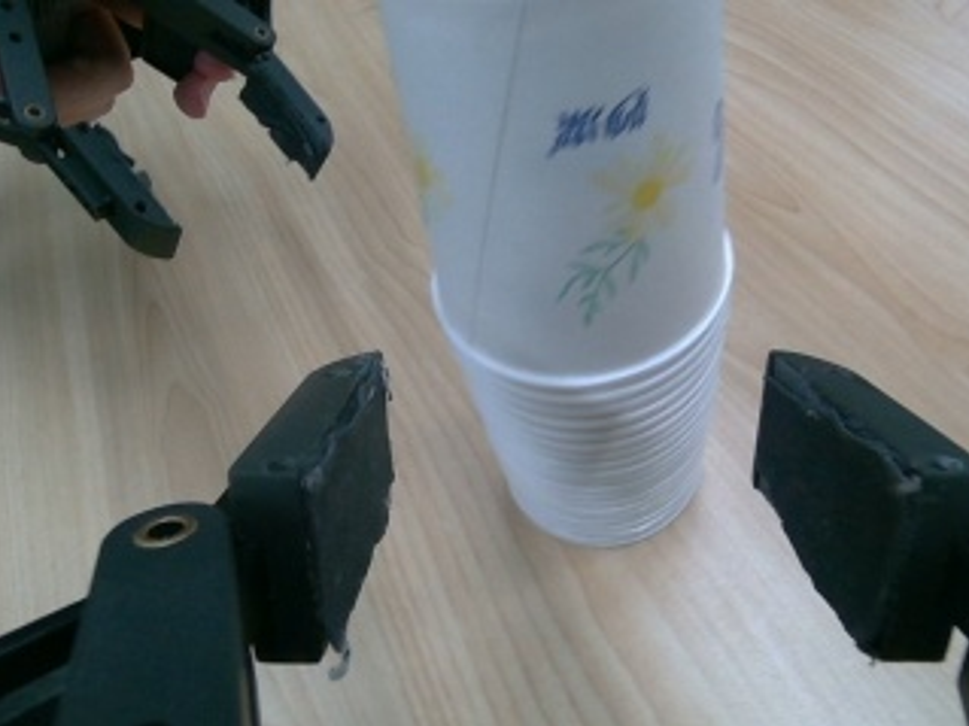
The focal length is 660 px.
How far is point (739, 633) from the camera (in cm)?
20.5
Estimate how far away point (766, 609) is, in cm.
20.8
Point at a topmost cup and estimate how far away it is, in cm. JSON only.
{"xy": [560, 89], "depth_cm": 9.7}
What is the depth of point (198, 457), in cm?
27.6
